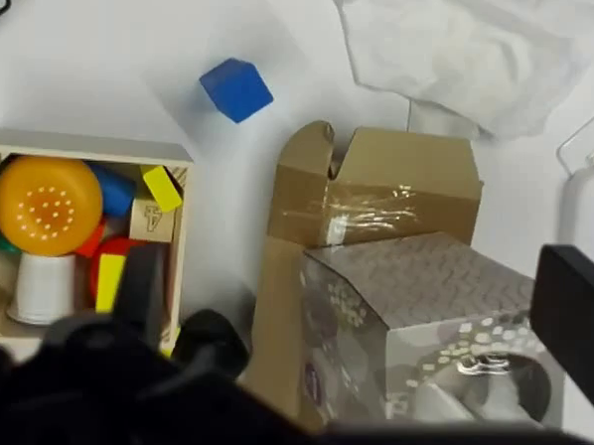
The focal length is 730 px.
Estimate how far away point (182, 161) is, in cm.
45.7
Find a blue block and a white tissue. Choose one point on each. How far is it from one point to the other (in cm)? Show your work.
Blue block: pixel (233, 82), depth ≈ 44.7 cm
White tissue: pixel (476, 3), depth ≈ 51.8 cm
Difference in the image plane ≈ 18.7 cm
Depth difference = 51.8 - 44.7 = 7.1 cm
Straight-line distance = sqrt(difference in the image plane^2 + depth difference^2) = sqrt(18.7^2 + 7.1^2) = 20.0 cm
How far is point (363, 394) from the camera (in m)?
0.404
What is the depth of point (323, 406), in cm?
46.6
